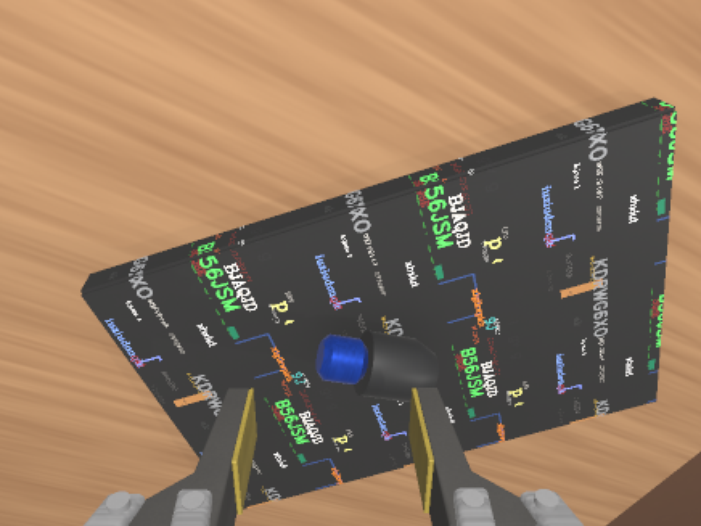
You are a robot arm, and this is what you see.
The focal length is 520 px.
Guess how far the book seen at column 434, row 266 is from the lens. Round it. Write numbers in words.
six inches
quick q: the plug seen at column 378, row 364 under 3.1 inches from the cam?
no
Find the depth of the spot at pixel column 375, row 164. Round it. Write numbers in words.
six inches
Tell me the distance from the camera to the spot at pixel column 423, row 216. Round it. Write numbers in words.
six inches
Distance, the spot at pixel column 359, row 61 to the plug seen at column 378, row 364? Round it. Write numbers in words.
three inches
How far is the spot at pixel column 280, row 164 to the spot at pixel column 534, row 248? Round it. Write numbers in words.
three inches
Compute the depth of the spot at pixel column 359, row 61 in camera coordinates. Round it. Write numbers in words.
five inches
